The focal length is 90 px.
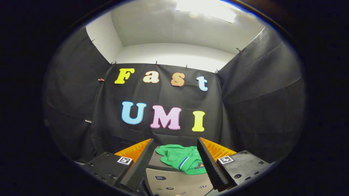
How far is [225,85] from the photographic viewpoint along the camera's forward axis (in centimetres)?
113.9

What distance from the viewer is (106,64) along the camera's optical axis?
1102mm

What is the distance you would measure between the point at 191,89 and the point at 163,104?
1.548 ft

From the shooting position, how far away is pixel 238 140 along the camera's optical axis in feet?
2.251

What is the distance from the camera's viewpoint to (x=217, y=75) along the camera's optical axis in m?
1.399

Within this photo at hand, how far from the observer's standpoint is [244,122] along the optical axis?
69.1cm

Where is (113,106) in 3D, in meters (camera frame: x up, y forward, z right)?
(-0.073, 0.957, -0.820)

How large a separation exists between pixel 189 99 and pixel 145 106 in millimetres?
566

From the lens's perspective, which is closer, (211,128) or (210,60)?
(211,128)

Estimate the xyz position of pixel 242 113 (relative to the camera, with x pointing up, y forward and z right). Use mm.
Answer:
(-136, 737, 690)

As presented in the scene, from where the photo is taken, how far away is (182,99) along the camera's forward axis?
114.5 centimetres

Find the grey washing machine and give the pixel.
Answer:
[175,180]

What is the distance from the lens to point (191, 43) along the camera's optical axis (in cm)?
189.6

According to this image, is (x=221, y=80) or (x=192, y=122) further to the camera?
(x=221, y=80)

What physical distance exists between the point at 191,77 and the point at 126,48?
7.004 ft

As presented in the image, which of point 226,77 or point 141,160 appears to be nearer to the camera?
point 141,160

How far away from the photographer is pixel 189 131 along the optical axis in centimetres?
98.6

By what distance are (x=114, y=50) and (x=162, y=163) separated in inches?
109.89

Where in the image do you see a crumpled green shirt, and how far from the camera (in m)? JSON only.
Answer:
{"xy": [181, 159], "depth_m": 0.286}
